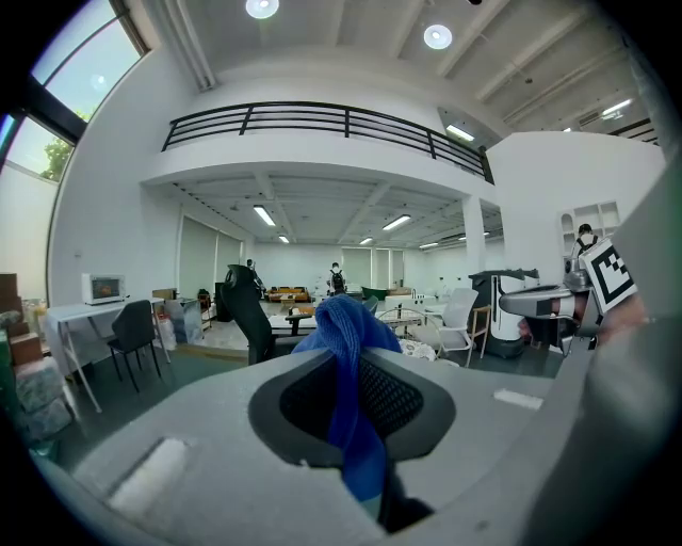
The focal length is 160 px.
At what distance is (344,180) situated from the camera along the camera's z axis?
248.4 centimetres

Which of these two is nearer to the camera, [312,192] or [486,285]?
[486,285]

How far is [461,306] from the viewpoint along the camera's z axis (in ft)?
4.412

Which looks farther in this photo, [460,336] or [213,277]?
[213,277]

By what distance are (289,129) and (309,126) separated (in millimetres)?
288

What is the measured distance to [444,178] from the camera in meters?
2.030

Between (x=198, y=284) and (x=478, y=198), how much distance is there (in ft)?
20.620

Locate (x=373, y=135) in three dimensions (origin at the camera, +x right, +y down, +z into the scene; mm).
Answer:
(447, -2025, 1984)

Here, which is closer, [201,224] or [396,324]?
[396,324]

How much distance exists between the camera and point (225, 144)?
1458 mm

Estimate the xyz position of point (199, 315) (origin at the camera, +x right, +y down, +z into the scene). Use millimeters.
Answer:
(-2813, 873, 2472)

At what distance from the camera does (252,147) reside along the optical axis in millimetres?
1530

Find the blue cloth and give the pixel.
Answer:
(347, 333)

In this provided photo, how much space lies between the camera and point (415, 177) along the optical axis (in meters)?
1.920

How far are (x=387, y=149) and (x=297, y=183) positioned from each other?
155.2cm

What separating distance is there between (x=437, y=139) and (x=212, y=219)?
5.366m

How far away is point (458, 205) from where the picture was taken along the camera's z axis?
2.898 m

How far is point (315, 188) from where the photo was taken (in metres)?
2.715
